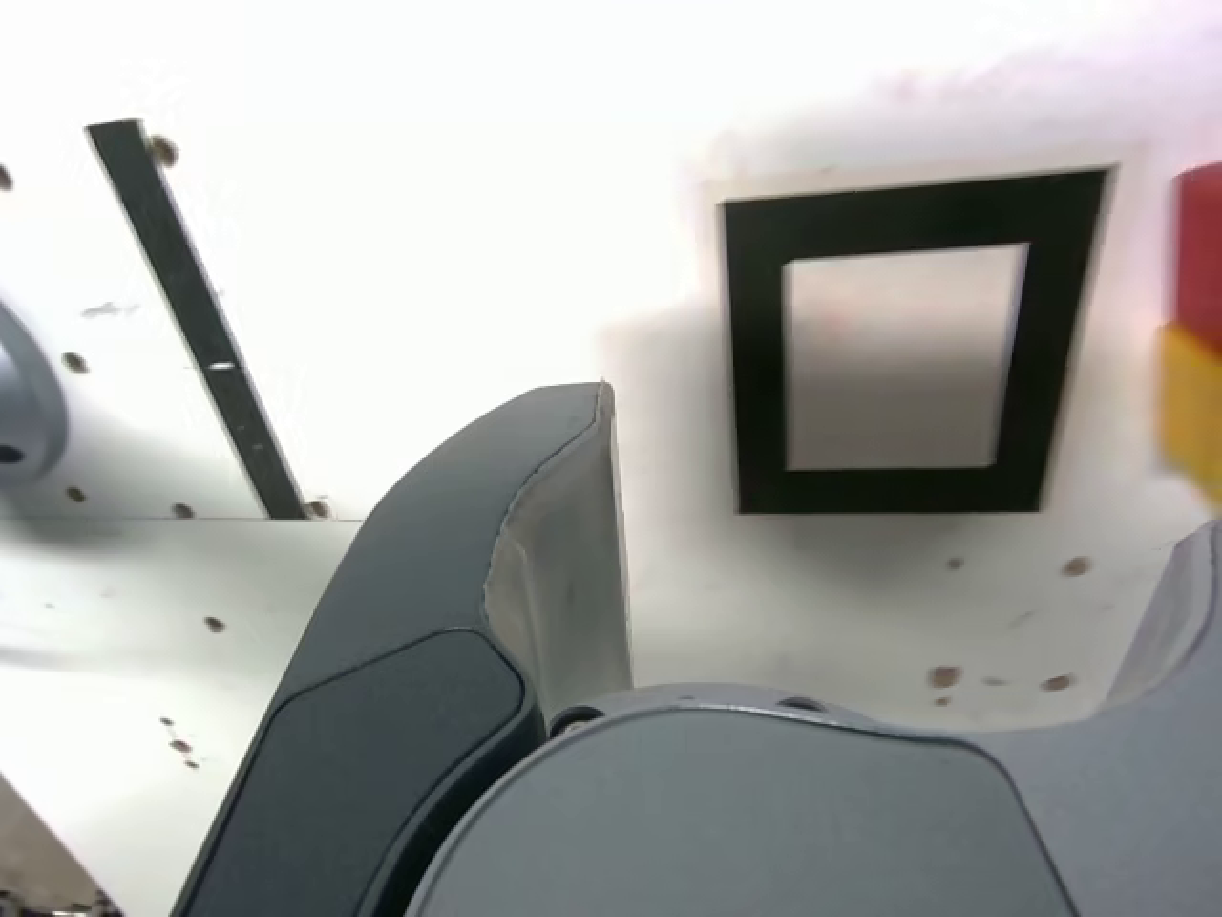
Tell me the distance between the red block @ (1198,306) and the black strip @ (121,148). In the real scene, the red block @ (1198,306) and the black strip @ (121,148) are separated by 30.7 centimeters, point to point.
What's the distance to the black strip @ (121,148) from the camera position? From the lens, the black strip @ (121,148) is about 22.8 centimeters away.
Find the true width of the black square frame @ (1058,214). In reality, the black square frame @ (1058,214) is 9.6 centimeters wide.
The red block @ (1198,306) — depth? The red block @ (1198,306) sits 18.5 centimeters from the camera.
